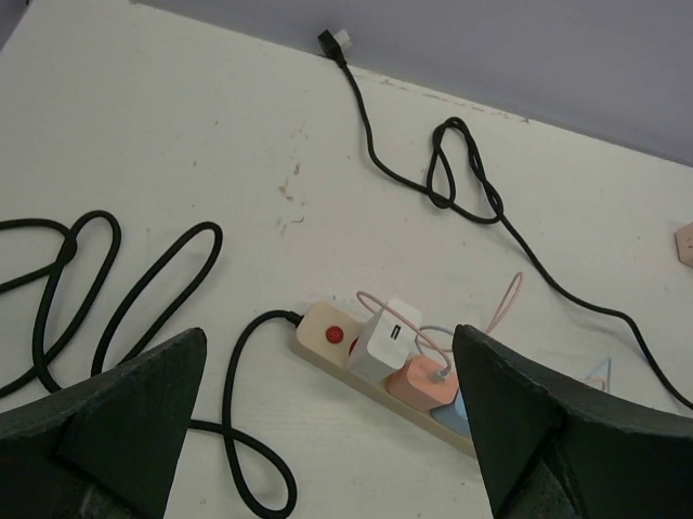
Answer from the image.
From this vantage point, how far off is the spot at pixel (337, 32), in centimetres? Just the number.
56.8
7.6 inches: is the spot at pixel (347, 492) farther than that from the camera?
Yep.
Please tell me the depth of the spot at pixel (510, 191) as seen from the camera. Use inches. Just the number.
22.2
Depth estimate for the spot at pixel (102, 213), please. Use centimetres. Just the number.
37.1
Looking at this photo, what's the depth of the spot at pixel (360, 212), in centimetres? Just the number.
47.0
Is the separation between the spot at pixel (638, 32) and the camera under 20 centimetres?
Nope.
